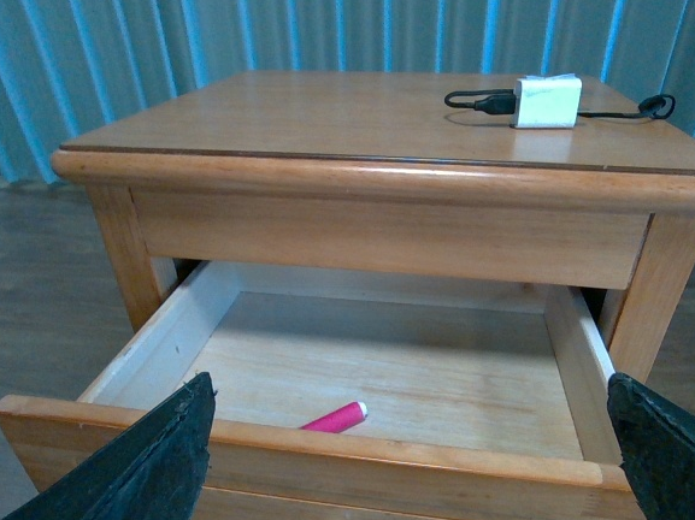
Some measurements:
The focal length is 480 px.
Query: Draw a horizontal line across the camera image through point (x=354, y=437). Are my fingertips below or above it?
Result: above
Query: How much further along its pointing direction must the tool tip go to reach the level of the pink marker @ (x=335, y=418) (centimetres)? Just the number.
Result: 18.6
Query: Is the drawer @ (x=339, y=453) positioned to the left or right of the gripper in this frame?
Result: left
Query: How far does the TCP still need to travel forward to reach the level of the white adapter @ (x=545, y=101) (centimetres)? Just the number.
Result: 29.7
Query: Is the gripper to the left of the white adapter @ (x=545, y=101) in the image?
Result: yes
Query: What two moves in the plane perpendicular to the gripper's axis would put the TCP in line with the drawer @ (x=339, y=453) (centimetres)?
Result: 2.0 left, then 11.5 down
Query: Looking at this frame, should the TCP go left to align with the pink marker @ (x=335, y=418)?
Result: yes
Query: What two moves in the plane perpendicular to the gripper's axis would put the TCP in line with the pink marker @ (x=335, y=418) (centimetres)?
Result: 3.0 left, then 20.5 down
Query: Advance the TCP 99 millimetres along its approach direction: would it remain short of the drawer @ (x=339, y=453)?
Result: no
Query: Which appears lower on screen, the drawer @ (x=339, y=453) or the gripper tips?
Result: the drawer @ (x=339, y=453)
